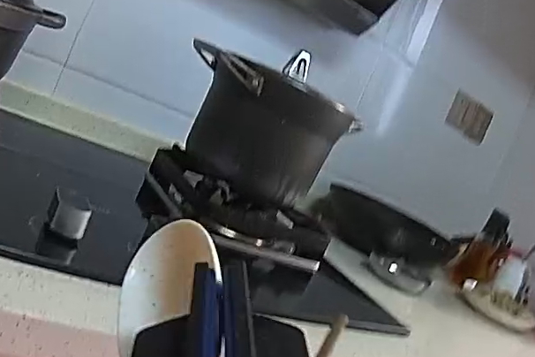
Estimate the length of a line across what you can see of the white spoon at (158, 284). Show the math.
True size: about 3.7 cm
Endpoints: (116, 327), (209, 234)
Size in pixels = sqrt((209 - 116)^2 + (327 - 234)^2) = 132 px
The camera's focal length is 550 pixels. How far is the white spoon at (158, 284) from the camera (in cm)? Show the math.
Depth = focal length * true size / size in pixels = 550 * 3.7 / 132 = 15.4 cm
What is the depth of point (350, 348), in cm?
53.3
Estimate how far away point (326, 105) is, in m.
0.676
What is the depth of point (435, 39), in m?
1.206
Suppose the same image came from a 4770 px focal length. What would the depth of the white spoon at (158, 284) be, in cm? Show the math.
Depth = focal length * true size / size in pixels = 4770 * 3.7 / 132 = 133.7 cm
